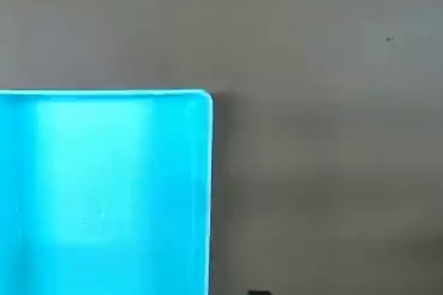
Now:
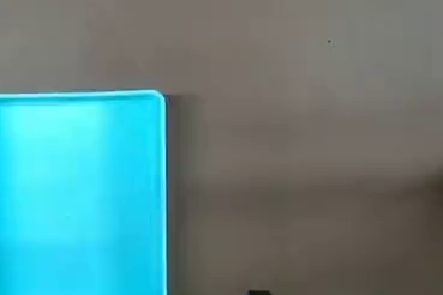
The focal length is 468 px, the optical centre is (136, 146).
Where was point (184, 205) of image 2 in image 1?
[227, 210]
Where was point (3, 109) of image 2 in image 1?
[41, 106]
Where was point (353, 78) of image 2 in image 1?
[416, 79]
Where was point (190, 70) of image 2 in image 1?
[238, 67]
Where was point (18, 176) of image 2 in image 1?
[55, 175]
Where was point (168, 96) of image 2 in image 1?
[215, 95]
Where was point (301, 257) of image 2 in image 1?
[352, 269]
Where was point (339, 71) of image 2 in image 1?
[400, 71]
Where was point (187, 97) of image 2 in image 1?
[236, 96]
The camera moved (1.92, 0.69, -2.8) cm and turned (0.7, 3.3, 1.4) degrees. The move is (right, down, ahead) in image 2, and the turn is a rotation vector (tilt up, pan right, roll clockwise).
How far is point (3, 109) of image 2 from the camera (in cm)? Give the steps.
Same point in image 1: (41, 106)
Lens distortion: small
With the camera's turn undone = (41, 106) rotated by (-0.7, -3.3, -1.4) degrees = (12, 114)
Disparity in x = 12 - 3 = 9 px, too small to triangulate
Depth by eye: about 58.9 cm
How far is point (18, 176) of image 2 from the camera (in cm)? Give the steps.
Same point in image 1: (55, 175)
Lens distortion: small
With the camera's turn undone = (55, 175) rotated by (-0.7, -3.3, -1.4) degrees = (28, 183)
Disparity in x = 28 - 18 = 10 px
Pixels from centre = 28 - 136 = -108 px
Depth = (focal length * move right - pixels from centre * move ahead) / disparity = (468 * 1.92 - (-108) * (-2.8)) / 10 = (898.56 - 302.4) / 10 = 596.16 / 10 = 59.6 cm
